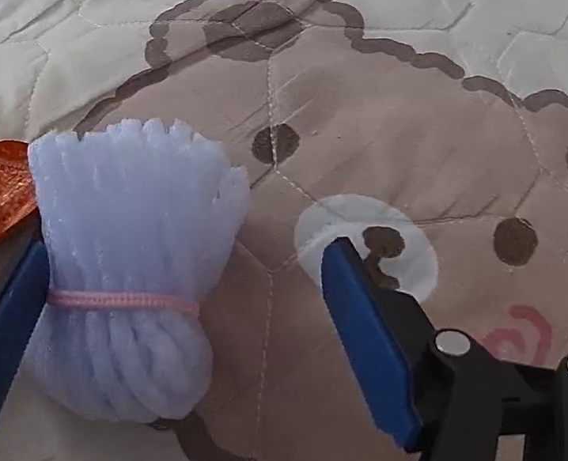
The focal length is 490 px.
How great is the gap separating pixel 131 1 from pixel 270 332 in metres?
0.17

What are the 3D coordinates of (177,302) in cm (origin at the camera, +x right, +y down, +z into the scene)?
(-2.5, 1.8, 11.6)

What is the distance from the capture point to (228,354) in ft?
0.44

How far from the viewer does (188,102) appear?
17.6 cm

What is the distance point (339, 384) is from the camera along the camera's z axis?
13.1cm

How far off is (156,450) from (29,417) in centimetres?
3.8

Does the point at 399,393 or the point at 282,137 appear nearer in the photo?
the point at 399,393

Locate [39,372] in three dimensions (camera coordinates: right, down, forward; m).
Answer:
(-0.060, 0.040, 0.111)

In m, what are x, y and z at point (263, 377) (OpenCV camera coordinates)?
(-0.004, 0.041, 0.132)

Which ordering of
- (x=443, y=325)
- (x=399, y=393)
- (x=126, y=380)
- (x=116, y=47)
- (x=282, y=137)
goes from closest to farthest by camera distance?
(x=399, y=393), (x=126, y=380), (x=443, y=325), (x=282, y=137), (x=116, y=47)

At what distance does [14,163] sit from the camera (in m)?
0.15

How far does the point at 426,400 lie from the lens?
0.252ft

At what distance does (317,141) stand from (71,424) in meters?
0.12

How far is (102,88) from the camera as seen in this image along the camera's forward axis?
0.588ft

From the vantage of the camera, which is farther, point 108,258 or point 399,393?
point 108,258

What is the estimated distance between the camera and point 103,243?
0.11m

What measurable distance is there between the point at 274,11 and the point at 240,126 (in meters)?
0.07

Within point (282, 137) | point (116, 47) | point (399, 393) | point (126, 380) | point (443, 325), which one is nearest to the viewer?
point (399, 393)

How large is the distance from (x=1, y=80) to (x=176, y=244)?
138mm

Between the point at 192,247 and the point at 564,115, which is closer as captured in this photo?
the point at 192,247

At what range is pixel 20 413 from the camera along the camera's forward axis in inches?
4.76

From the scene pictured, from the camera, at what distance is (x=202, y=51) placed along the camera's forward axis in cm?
18.9

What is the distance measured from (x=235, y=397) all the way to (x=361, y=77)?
126 mm
